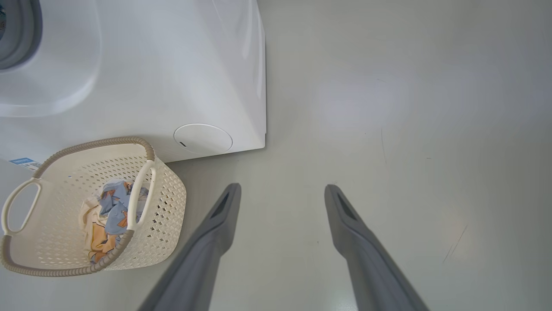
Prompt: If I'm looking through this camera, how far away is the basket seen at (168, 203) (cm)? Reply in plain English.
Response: The basket seen at (168, 203) has a depth from the camera of 37.3 cm.

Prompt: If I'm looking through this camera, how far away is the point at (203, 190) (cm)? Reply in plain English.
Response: The point at (203, 190) has a depth from the camera of 45.2 cm.

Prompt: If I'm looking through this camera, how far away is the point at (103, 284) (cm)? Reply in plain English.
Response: The point at (103, 284) has a depth from the camera of 40.0 cm.

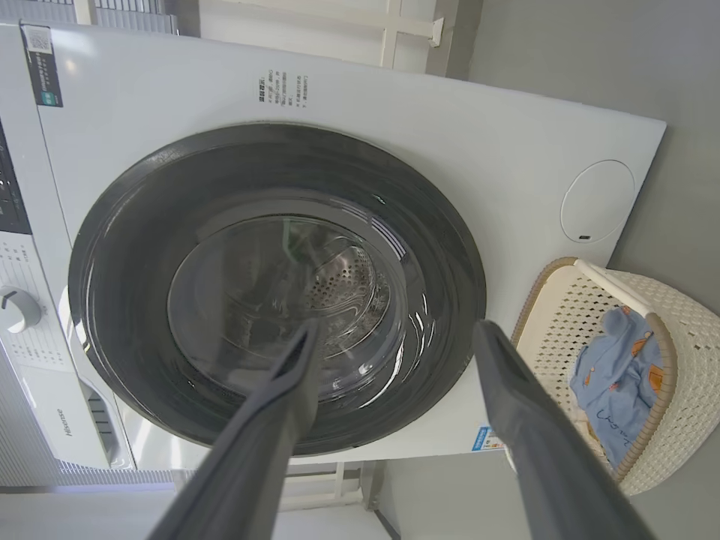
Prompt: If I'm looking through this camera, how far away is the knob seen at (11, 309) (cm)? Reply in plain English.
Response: The knob seen at (11, 309) has a depth from the camera of 42.6 cm.

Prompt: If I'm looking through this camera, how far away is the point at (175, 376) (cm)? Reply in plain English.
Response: The point at (175, 376) has a depth from the camera of 48.4 cm.

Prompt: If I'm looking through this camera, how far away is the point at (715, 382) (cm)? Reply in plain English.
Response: The point at (715, 382) has a depth from the camera of 30.9 cm.

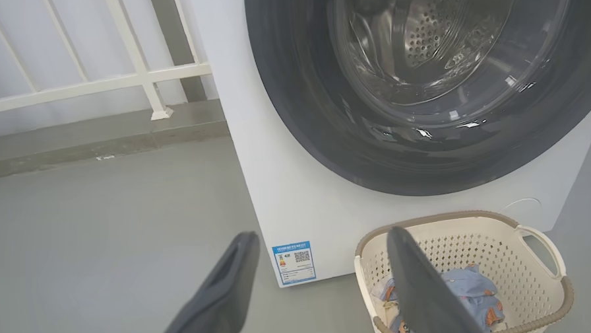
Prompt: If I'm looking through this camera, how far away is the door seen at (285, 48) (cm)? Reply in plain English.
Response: The door seen at (285, 48) has a depth from the camera of 36.2 cm.

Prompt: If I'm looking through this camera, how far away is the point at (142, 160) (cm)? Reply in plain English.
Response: The point at (142, 160) has a depth from the camera of 122.3 cm.

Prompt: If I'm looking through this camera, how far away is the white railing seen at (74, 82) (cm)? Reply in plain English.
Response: The white railing seen at (74, 82) has a depth from the camera of 119.2 cm.

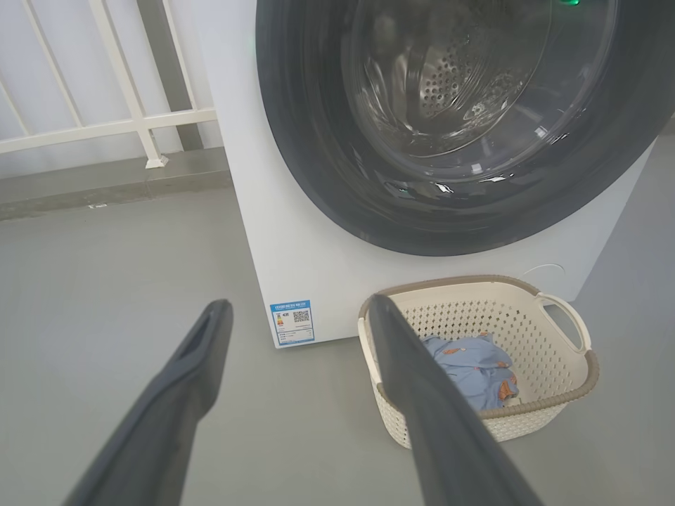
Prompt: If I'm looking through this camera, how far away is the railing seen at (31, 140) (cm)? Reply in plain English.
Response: The railing seen at (31, 140) has a depth from the camera of 101.6 cm.

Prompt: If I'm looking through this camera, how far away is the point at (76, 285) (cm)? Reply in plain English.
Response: The point at (76, 285) has a depth from the camera of 82.3 cm.

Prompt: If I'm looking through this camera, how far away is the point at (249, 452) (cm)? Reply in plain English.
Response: The point at (249, 452) has a depth from the camera of 50.9 cm.

